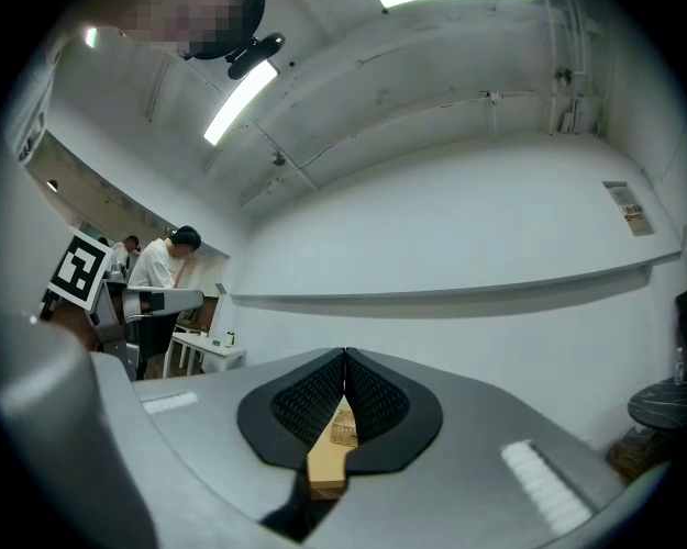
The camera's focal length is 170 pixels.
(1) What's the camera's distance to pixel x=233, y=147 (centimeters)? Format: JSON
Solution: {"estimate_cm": 178.1}
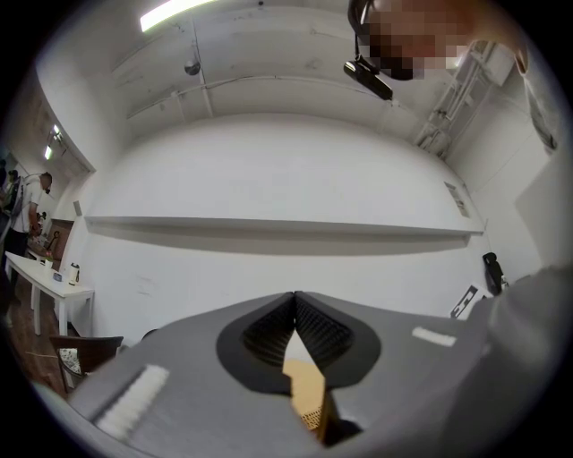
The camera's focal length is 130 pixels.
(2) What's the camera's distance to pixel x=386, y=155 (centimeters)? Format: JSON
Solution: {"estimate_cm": 116.3}
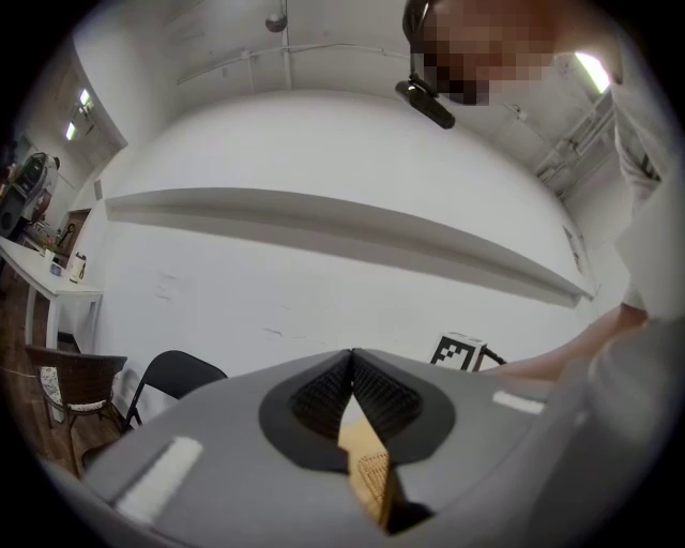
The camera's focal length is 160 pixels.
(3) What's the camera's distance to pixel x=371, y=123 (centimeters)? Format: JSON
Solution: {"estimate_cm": 81.4}
